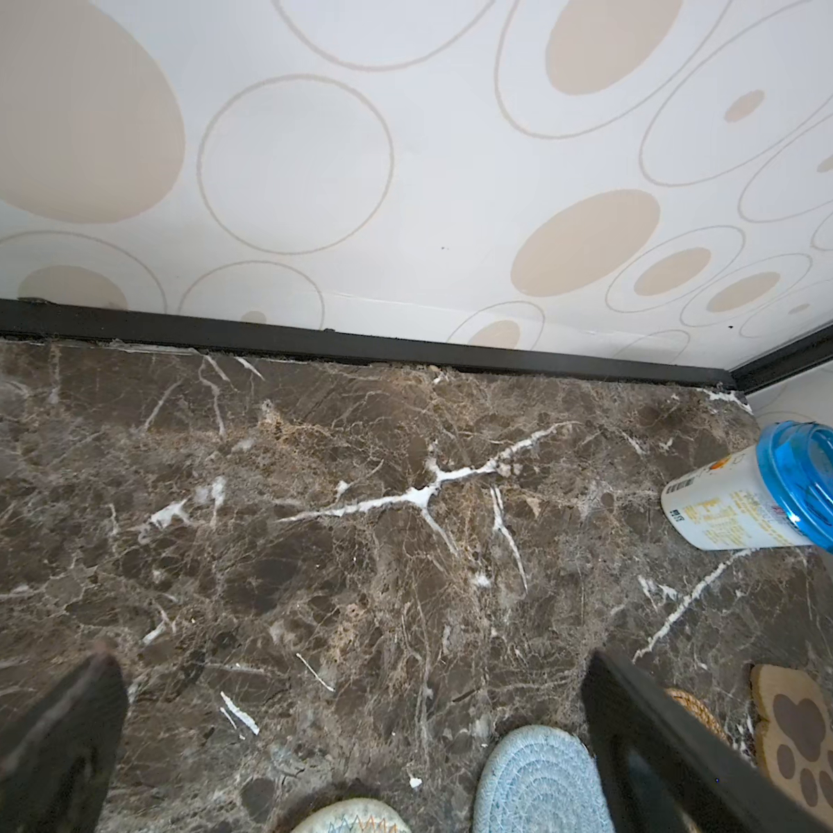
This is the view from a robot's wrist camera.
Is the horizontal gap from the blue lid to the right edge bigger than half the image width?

No.

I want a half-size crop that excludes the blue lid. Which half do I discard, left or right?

Right.

